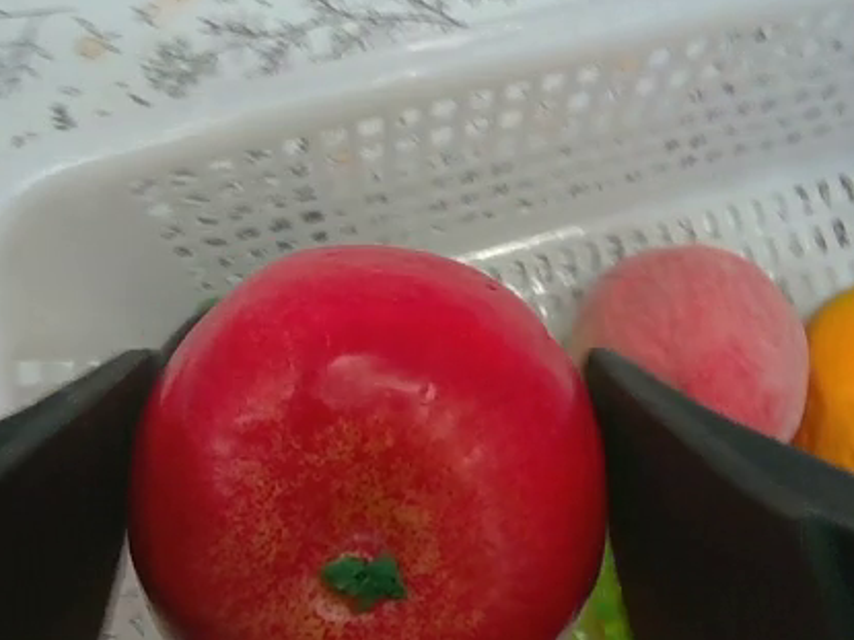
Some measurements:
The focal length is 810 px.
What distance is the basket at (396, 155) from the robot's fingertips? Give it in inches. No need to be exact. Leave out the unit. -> 4
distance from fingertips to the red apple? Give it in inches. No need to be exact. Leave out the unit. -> 2
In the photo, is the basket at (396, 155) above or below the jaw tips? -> above
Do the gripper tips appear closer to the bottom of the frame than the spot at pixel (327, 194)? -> yes
